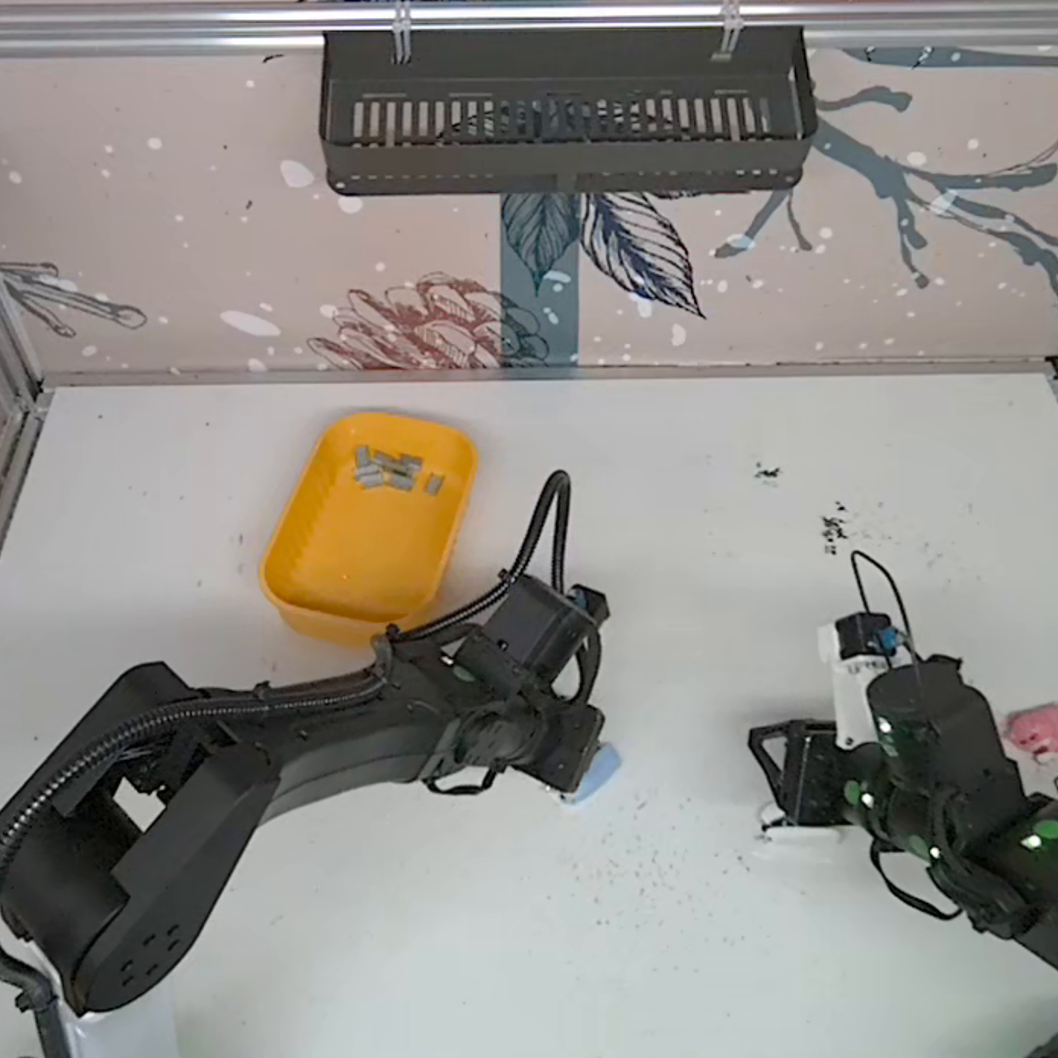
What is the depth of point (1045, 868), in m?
0.603
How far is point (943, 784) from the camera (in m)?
0.644
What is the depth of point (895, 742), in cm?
66.7
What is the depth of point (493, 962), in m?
0.840
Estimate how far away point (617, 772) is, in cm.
93.2
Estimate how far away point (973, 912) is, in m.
0.624
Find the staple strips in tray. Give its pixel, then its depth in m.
(372, 468), 1.147 m
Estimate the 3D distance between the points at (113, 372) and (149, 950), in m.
0.896
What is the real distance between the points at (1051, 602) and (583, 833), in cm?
50.2
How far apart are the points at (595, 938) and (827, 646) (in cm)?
29.1
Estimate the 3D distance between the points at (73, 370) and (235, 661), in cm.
46.3
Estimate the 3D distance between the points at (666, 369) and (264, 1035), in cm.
79.4
